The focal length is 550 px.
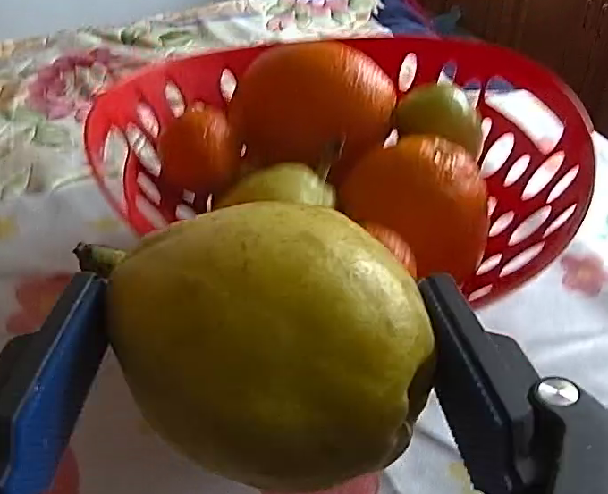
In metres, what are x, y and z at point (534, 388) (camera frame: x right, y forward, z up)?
(0.038, 0.084, -0.025)

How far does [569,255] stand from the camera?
322 mm

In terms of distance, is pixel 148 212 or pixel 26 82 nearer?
pixel 148 212

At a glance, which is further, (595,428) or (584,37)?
(584,37)

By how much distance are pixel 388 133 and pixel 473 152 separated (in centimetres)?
4.9

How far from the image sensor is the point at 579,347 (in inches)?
10.72

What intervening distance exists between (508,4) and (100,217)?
163.2 centimetres

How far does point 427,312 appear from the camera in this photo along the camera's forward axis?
0.108m

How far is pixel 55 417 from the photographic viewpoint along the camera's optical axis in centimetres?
8.6

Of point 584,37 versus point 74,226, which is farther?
point 584,37

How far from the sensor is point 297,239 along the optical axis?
0.099 meters

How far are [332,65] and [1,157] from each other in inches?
29.44

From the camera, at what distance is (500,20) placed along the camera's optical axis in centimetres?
161.6

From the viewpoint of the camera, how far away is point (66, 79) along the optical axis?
1008 millimetres

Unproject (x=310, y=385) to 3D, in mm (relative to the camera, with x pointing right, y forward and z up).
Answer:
(1, 88, -23)

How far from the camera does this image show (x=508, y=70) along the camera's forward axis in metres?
0.299

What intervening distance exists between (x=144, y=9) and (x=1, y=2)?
0.558 m
